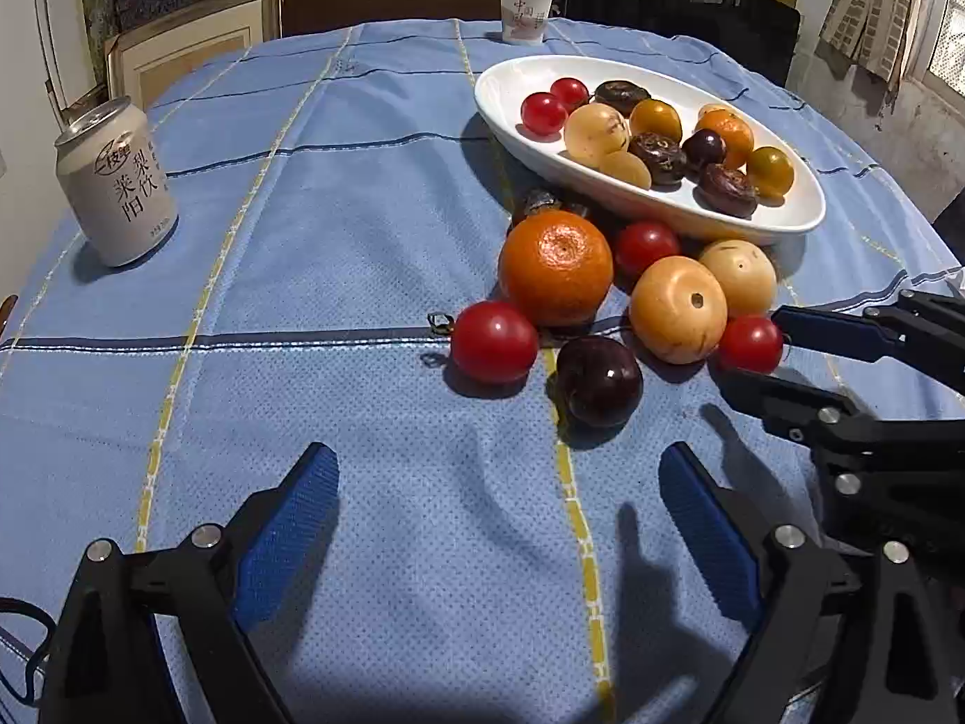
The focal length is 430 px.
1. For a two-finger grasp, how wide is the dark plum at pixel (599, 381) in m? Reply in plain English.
It's about 0.031 m across.
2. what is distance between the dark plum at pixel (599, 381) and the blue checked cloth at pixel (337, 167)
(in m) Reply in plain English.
0.209 m
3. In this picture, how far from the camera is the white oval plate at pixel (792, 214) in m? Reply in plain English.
I'd estimate 0.232 m.
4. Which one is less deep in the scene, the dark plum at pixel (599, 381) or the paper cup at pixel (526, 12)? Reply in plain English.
The dark plum sits closer.
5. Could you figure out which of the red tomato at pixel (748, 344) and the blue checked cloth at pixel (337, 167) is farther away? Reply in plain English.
The more distant is the blue checked cloth.
